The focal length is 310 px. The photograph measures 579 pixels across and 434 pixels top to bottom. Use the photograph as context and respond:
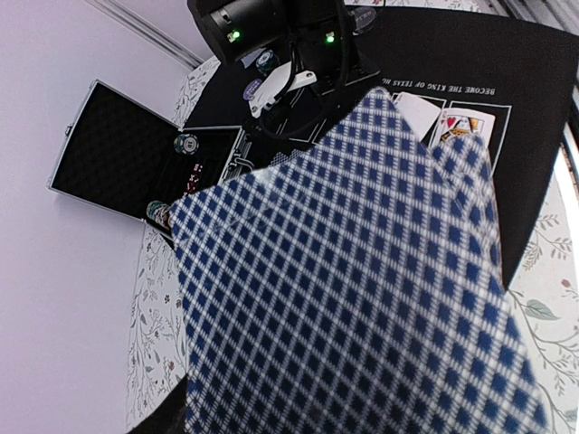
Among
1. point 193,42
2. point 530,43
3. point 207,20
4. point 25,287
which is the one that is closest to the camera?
point 207,20

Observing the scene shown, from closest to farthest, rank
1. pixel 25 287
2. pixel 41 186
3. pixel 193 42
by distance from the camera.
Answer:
pixel 25 287
pixel 41 186
pixel 193 42

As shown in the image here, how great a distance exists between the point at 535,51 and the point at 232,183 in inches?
13.63

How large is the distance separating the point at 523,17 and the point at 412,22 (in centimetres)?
15.4

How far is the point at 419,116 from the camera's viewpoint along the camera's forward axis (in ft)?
0.990

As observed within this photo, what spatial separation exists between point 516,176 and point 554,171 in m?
0.044

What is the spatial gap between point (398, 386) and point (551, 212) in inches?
10.31

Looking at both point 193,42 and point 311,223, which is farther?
point 193,42

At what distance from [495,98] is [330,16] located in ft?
0.585

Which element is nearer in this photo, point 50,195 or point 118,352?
point 50,195

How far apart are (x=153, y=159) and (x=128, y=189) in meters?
0.077

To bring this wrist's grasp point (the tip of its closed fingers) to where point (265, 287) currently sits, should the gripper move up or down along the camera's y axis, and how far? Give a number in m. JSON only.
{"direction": "up", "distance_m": 0.037}

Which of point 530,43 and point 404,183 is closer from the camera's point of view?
point 404,183

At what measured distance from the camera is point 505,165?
0.731ft

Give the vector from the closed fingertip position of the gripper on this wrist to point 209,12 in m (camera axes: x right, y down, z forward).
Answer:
(-0.057, -0.199, 0.095)

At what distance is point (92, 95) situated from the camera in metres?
0.428

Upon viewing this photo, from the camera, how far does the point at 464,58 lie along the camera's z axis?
0.916 feet

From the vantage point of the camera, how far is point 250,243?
6.6 centimetres

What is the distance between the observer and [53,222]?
464 millimetres

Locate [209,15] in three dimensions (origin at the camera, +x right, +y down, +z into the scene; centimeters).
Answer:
(-5.7, -14.4, 18.9)

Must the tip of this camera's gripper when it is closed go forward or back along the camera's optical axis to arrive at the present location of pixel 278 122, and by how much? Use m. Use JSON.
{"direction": "forward", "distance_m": 0.200}

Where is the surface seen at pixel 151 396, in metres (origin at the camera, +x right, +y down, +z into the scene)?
(-0.243, 0.329, 0.450)

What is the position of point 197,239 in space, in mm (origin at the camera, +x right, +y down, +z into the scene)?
(-21, 6, 70)

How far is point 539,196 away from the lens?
194 mm

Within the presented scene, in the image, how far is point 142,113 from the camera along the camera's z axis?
1.688 feet

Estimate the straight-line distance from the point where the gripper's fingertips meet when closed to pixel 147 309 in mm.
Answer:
526

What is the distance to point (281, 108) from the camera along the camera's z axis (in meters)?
0.283
